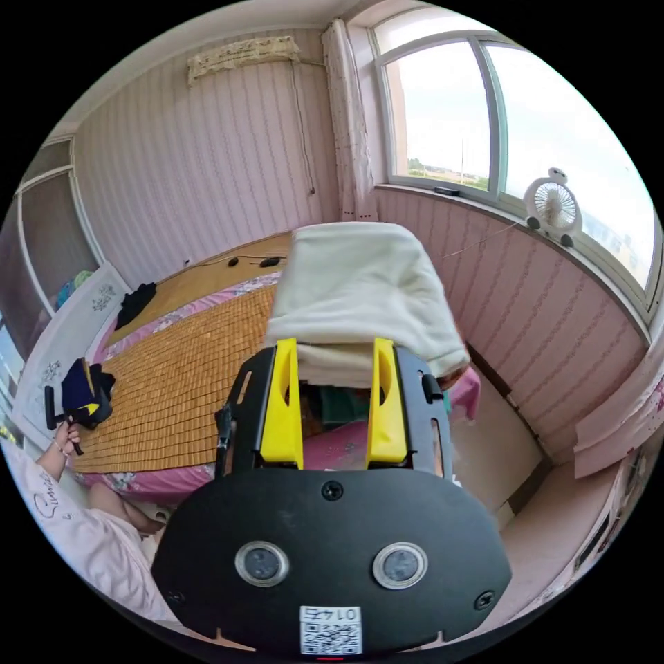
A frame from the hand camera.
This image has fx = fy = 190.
Query: Could you estimate how far point (324, 220) is from the camera?
Options: 1065 millimetres | 4484 millimetres | 2777 millimetres | 1720 millimetres
Result: 1720 millimetres
Query: Estimate the camera's range to point (223, 496).
Options: 18 millimetres | 9 millimetres | 39 millimetres
Result: 39 millimetres
Query: What's the distance to point (285, 481) from the camera position?
Options: 11 millimetres | 45 millimetres | 93 millimetres | 22 millimetres
Result: 45 millimetres
Query: How far back from the lens is point (321, 501)?
Options: 41 millimetres | 7 millimetres | 23 millimetres | 12 millimetres
Result: 41 millimetres
